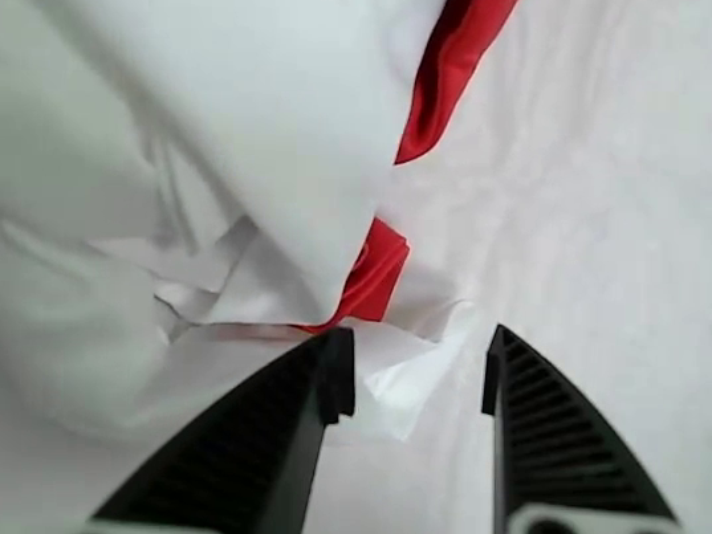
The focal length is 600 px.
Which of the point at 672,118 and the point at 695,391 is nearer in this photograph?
the point at 672,118

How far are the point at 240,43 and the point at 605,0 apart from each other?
0.312ft

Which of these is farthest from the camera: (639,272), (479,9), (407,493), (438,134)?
(407,493)

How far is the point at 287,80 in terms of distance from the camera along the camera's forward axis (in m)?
0.10

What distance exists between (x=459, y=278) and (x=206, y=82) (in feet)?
0.34

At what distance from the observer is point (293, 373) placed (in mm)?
115

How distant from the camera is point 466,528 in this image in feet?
0.71

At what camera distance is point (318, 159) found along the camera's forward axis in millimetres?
104

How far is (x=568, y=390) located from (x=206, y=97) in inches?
3.03

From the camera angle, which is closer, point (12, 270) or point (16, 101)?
point (16, 101)

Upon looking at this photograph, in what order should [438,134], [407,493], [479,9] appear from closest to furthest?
[479,9] → [438,134] → [407,493]

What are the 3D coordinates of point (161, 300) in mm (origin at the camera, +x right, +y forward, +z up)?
(-43, 134, -7)

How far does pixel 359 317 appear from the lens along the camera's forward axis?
0.534 ft

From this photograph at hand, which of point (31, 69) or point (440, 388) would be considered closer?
point (31, 69)

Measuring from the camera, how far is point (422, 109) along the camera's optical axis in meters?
0.13

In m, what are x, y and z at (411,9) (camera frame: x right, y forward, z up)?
(0.010, 0.108, 0.047)

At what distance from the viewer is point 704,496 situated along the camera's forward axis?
207mm

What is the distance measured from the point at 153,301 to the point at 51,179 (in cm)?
3.6

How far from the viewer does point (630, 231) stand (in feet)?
0.54

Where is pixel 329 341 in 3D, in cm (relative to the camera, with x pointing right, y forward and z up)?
(-0.5, 12.4, -1.5)

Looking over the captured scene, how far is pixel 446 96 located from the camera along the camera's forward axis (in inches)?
5.01

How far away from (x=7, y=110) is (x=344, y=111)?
0.05 metres

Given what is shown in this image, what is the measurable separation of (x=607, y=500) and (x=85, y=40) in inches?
3.80
